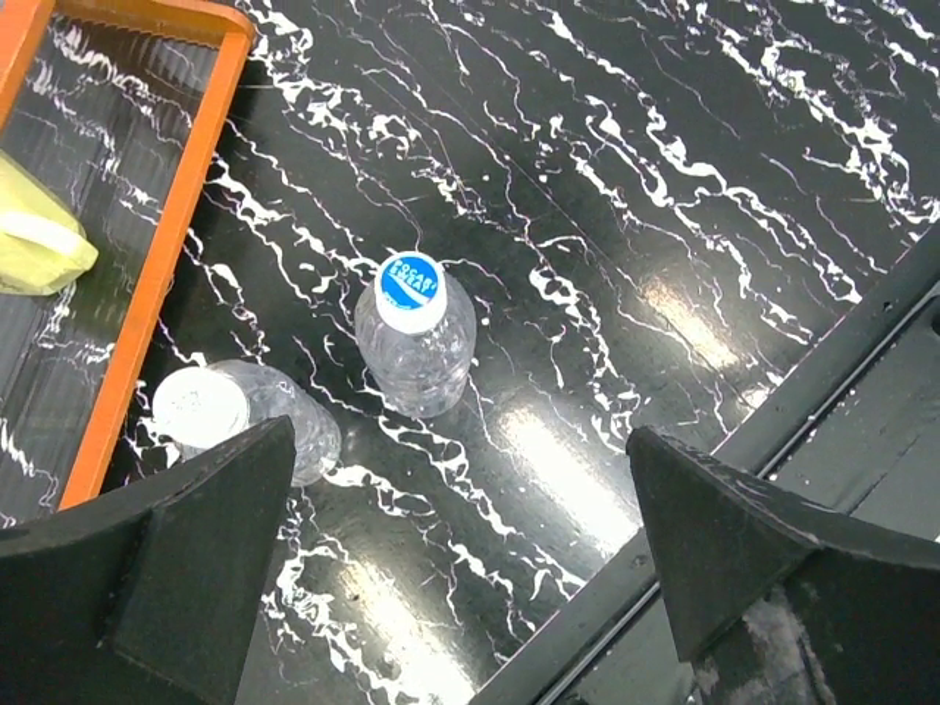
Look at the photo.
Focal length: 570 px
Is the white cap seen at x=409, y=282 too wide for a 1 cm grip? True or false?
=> True
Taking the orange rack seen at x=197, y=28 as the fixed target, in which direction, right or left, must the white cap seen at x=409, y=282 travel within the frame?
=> Left
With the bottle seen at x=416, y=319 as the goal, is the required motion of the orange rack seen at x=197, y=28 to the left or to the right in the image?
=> Right
